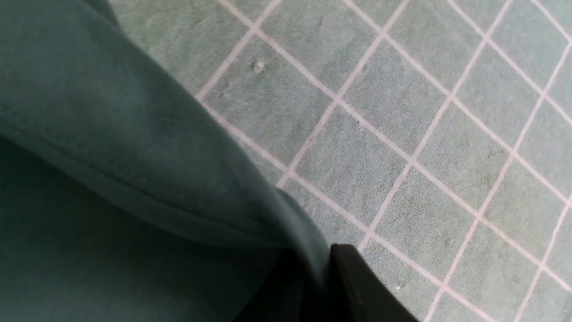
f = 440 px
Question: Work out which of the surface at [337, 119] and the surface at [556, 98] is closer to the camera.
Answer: surface at [337, 119]

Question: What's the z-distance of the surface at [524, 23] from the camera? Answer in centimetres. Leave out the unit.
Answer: 23.5

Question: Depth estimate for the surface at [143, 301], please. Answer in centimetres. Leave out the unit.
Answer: 14.7

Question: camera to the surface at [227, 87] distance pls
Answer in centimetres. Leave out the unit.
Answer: 17.9

